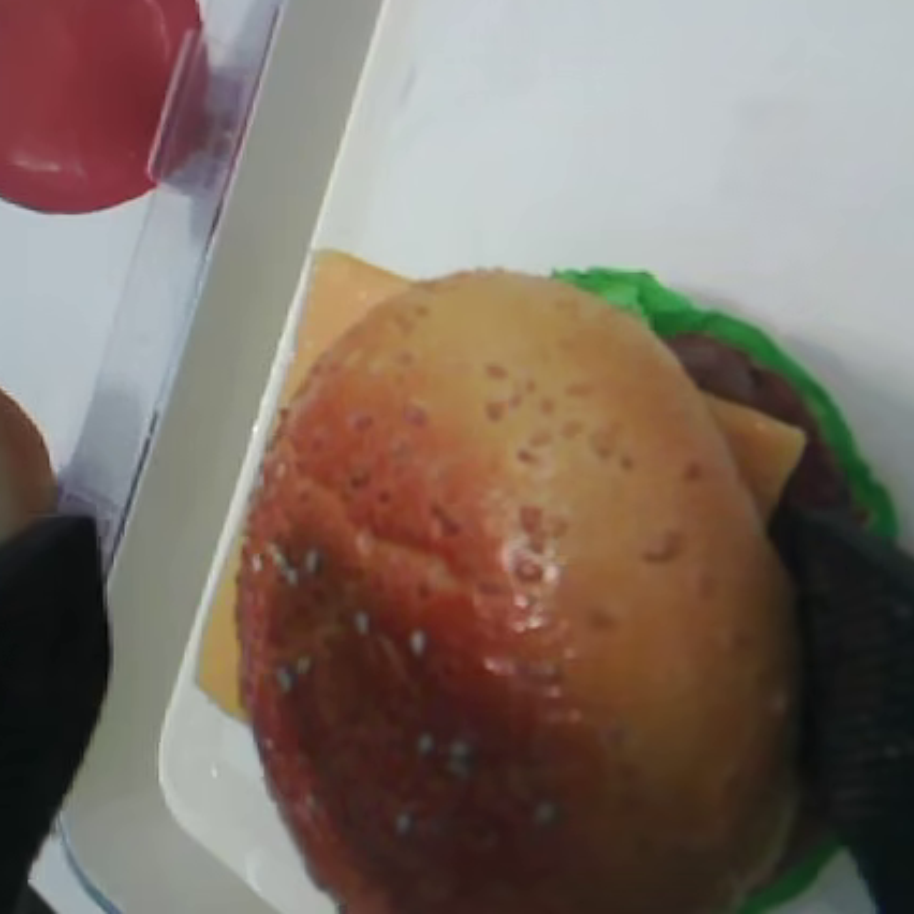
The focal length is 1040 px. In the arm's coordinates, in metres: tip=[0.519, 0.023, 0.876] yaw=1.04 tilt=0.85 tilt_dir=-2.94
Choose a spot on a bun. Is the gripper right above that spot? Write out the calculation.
Bun: pixel (518, 676)
Spot straight below the gripper: (442, 580)
Gap right in the picture ≈ 0.020 m
Gap up in the picture ≈ -0.009 m
Picture right, in the arm's axes = (cos(yaw), sin(yaw)) = (cos(1.04), sin(1.04)) = (0.506, 0.862)
Picture up, in the arm's axes = (-sin(yaw), cos(yaw)) = (-0.862, 0.506)
Move = gap right * picture right + gap up * picture up = 0.020 * (0.506, 0.862) + (-0.009) * (-0.862, 0.506) = (0.018, 0.013) m
New position = tip + move = (0.519, 0.023) + (0.018, 0.013) = (0.537, 0.036) m
Length of the move = sqrt(0.018^2 + 0.013^2) = 0.022 m
Lined up (within 0.02 m)? 0.022 >= 0.02, so no
